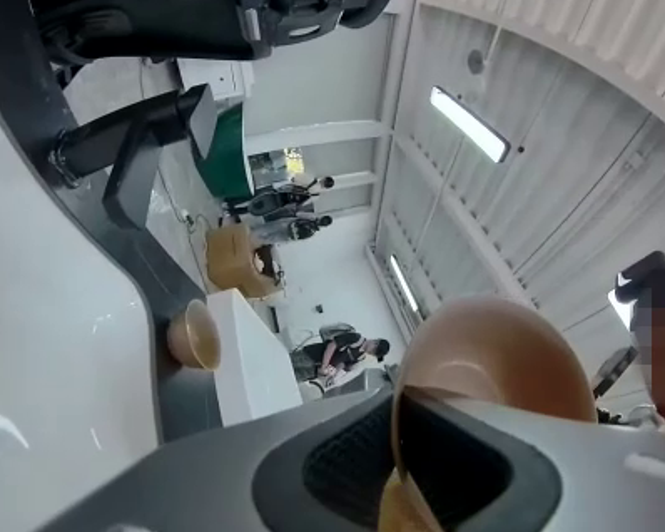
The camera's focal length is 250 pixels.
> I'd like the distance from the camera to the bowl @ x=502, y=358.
12cm
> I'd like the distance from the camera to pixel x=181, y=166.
224cm
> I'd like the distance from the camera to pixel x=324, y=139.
341cm
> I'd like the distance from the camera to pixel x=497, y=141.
151cm
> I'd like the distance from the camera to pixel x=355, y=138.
347cm
